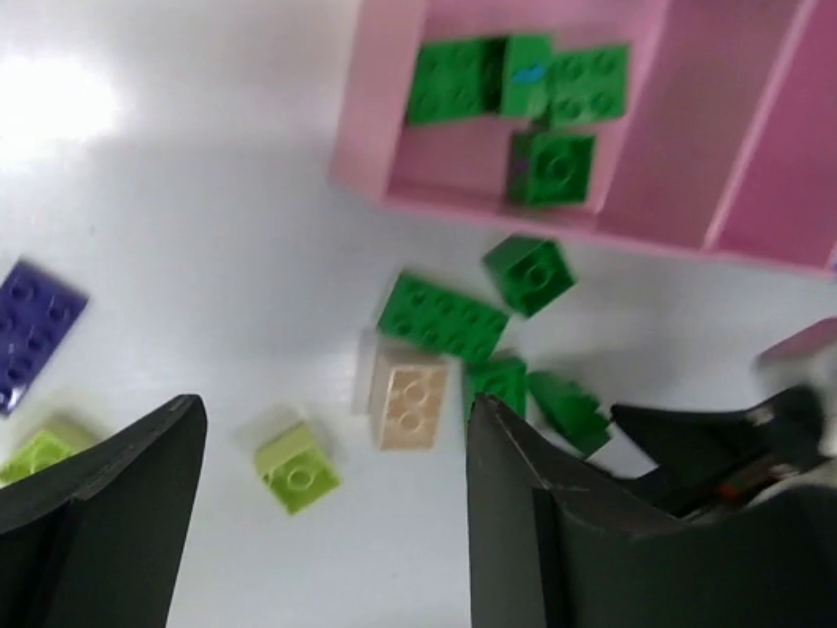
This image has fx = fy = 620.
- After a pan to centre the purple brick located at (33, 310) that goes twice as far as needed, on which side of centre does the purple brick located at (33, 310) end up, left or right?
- Right
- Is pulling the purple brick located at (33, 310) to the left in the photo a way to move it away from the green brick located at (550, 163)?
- Yes
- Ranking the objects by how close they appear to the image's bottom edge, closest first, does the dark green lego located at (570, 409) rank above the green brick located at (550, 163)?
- Yes
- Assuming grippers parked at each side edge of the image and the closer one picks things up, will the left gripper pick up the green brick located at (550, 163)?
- No
